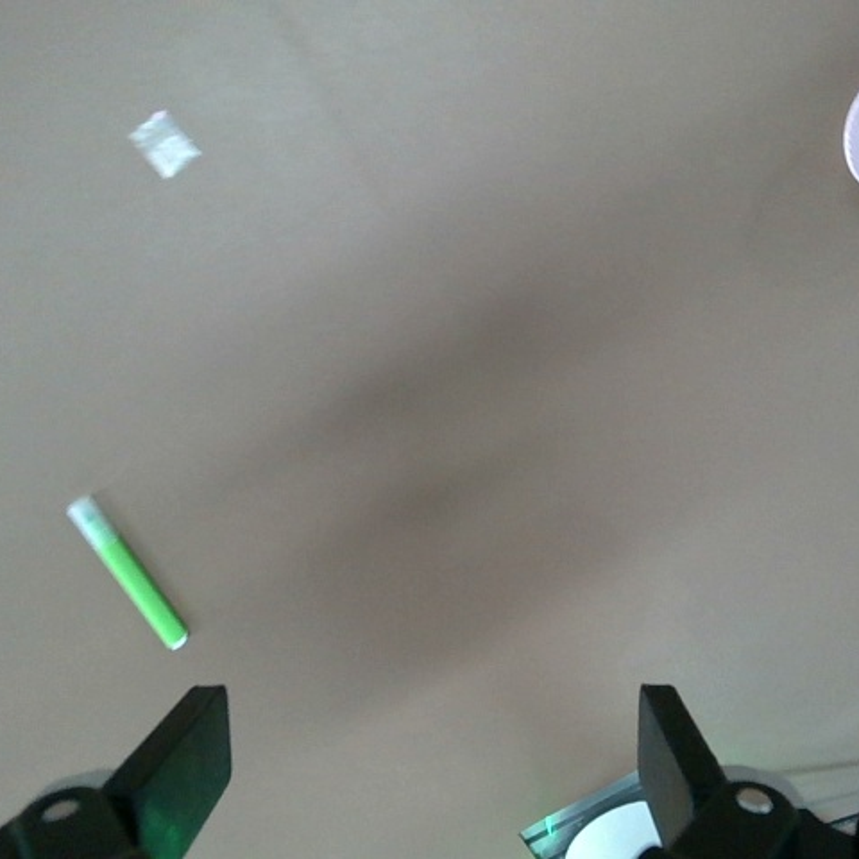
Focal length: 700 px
The green pen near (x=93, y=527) closer than 20 centimeters to the fingertips? Yes or no?
No.
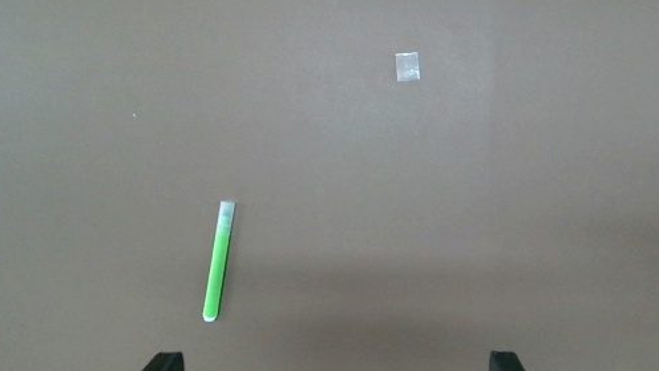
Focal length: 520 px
The green pen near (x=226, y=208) closer than 23 centimeters to the fingertips? Yes or no?
No.
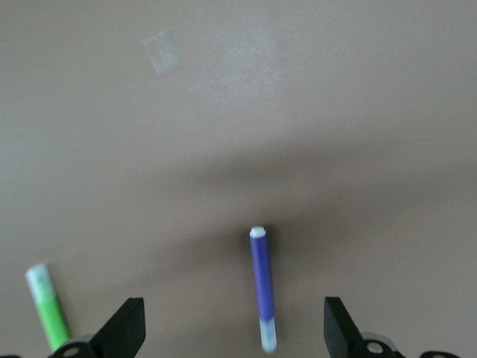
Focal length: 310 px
The purple pen near (x=257, y=233) closer than 7 centimeters to the fingertips? Yes or no?
No.
